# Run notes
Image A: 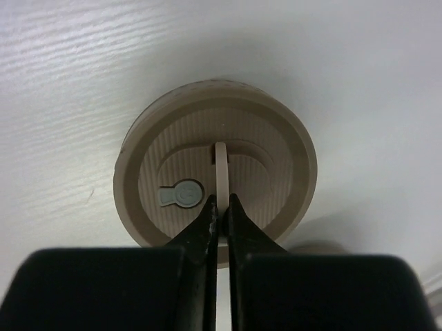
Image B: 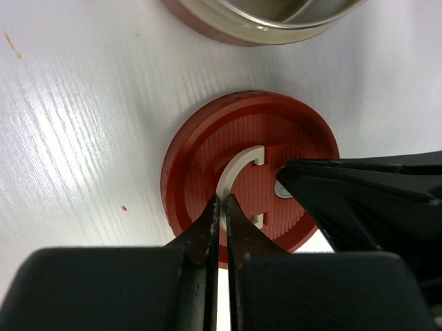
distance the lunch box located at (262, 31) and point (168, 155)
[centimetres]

8.4cm

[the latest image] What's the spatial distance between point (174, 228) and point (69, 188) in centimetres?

6.3cm

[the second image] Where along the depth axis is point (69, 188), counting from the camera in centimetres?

15.0cm

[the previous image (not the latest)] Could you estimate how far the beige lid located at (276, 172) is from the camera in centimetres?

15.6cm

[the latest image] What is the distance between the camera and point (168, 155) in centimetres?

15.6cm

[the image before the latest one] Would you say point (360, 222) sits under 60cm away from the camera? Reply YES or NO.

YES

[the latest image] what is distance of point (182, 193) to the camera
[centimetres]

15.8cm

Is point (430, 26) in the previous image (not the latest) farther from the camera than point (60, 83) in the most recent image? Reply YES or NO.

YES

